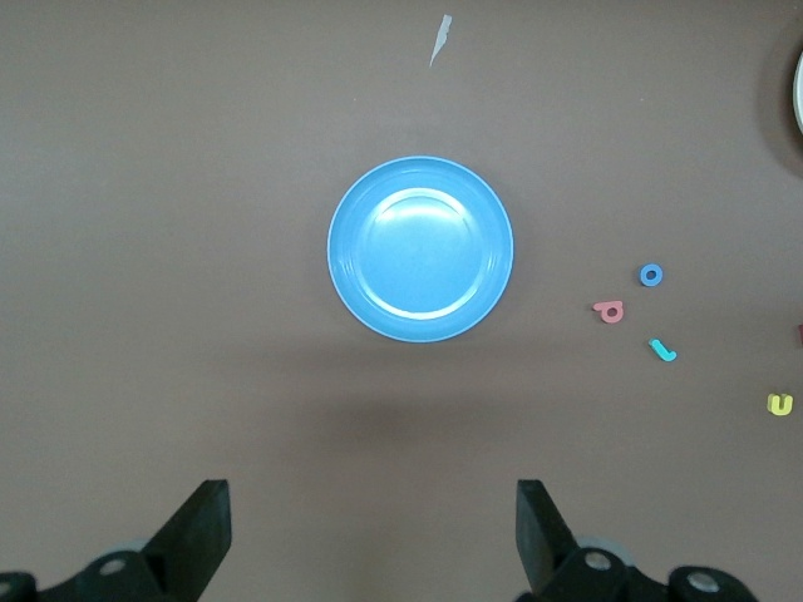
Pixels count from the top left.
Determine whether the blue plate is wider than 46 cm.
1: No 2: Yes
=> 1: No
